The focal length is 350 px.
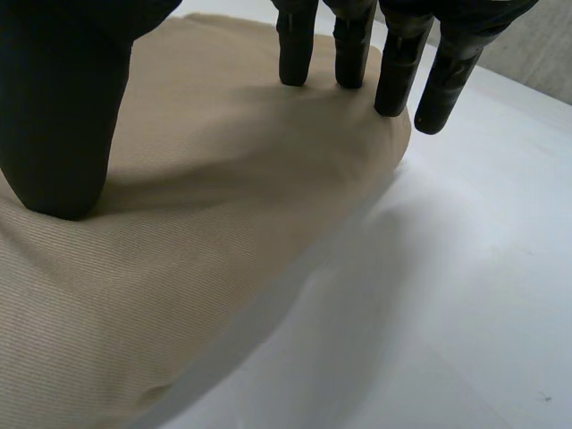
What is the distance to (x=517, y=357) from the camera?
0.190 m

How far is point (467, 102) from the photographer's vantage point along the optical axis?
41.2 cm

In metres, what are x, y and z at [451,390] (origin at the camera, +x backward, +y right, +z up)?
(-0.176, 0.085, -0.090)

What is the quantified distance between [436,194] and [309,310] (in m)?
0.153

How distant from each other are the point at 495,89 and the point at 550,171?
8.37 inches

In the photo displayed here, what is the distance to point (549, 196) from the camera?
0.290m

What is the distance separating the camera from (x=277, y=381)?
17.2 centimetres

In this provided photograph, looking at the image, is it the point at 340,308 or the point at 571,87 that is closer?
the point at 340,308

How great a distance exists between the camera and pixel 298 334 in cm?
18.9

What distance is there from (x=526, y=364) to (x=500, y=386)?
2.4 cm

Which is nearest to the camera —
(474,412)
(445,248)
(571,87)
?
(474,412)

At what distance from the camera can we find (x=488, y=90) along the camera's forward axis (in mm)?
467

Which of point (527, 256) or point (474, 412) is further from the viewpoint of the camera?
point (527, 256)

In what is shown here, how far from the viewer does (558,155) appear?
0.340m

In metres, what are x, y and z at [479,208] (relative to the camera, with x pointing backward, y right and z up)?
(-0.274, 0.154, 0.002)

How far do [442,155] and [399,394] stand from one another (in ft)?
0.722

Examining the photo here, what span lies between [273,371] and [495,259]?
6.73 inches

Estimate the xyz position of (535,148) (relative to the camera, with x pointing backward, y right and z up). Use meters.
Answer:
(-0.342, 0.248, 0.062)

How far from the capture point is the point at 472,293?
0.219 m

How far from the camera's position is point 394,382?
0.177 m

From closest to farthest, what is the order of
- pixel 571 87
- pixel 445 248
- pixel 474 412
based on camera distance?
pixel 474 412, pixel 445 248, pixel 571 87

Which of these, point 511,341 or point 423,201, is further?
point 423,201

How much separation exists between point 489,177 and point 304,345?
22.6 cm
